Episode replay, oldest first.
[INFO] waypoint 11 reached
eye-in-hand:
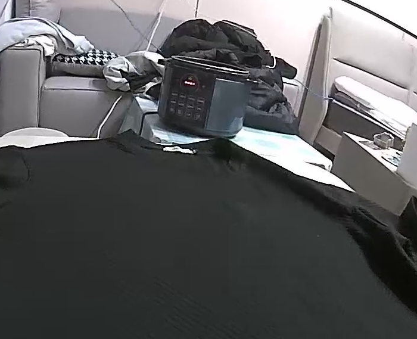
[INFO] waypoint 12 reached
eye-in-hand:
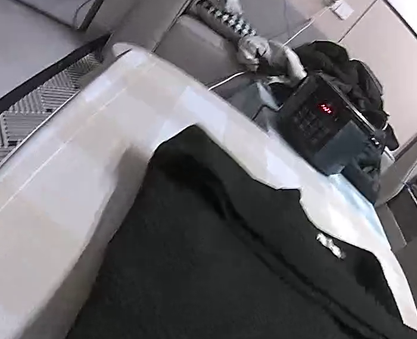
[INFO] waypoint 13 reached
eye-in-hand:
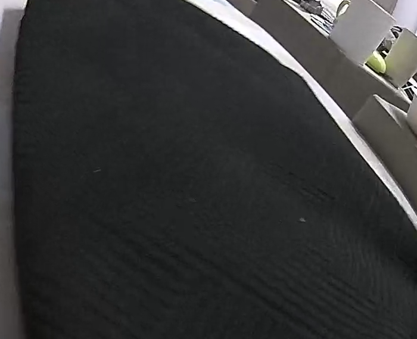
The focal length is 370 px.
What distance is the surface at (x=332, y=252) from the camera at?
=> The surface at (x=332, y=252) sits 0.18 m from the camera.
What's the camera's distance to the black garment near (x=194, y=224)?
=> The black garment near (x=194, y=224) has a depth from the camera of 0.15 m.
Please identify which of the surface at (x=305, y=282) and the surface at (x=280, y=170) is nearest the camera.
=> Of the surface at (x=305, y=282) and the surface at (x=280, y=170), the lower depth value goes to the surface at (x=305, y=282).
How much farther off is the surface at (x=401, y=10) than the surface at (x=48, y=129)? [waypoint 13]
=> Measured from the camera, the surface at (x=401, y=10) sits behind the surface at (x=48, y=129) by 3.31 m.
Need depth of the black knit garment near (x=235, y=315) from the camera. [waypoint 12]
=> Along the camera's viewing axis, the black knit garment near (x=235, y=315) is 0.26 m out.
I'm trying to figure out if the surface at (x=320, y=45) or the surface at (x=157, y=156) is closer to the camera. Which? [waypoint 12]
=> When the surface at (x=320, y=45) and the surface at (x=157, y=156) are compared by distance to the camera, the closer is the surface at (x=157, y=156).
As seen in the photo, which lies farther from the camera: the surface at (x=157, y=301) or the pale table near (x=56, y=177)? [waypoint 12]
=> Between the surface at (x=157, y=301) and the pale table near (x=56, y=177), the object deeper in the scene is the pale table near (x=56, y=177).
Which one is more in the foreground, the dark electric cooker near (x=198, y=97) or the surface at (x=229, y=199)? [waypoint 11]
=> Out of the dark electric cooker near (x=198, y=97) and the surface at (x=229, y=199), closest to the camera is the surface at (x=229, y=199).
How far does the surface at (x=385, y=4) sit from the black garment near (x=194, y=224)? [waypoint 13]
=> The black garment near (x=194, y=224) and the surface at (x=385, y=4) sit about 4.39 m from each other.
